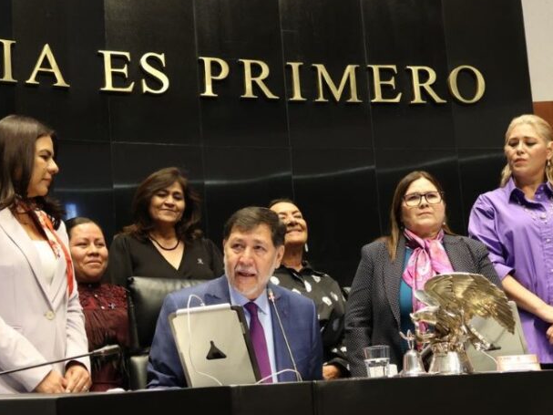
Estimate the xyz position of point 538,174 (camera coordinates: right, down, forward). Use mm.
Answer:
(877, -109, 3675)

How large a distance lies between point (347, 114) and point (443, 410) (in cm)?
434

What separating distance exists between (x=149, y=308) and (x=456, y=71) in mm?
3476

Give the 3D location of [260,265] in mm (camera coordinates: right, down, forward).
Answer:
(-44, 155, 2887)

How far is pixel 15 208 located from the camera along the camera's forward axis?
2.87m

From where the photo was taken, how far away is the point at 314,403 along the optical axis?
201 cm

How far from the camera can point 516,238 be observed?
3574 mm

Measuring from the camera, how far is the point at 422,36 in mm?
6600

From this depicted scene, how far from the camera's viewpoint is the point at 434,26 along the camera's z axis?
6.63 m

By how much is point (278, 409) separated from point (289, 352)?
2.98 ft

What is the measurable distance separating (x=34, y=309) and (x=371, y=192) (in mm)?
3698

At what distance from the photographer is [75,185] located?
5.51 meters

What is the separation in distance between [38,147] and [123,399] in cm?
107

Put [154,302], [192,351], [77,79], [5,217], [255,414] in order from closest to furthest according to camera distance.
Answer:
1. [255,414]
2. [192,351]
3. [5,217]
4. [154,302]
5. [77,79]

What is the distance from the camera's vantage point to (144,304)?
145 inches

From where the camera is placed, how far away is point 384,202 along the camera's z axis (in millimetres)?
6269

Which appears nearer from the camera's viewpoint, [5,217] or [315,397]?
[315,397]

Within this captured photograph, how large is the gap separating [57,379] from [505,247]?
164 cm

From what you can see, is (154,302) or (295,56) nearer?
(154,302)

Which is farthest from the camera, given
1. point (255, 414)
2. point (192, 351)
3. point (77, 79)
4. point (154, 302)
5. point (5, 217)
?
point (77, 79)

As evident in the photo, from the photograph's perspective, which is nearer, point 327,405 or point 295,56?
point 327,405

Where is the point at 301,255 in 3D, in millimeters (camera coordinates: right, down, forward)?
(95, 188, 4239)

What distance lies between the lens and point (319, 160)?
20.4ft
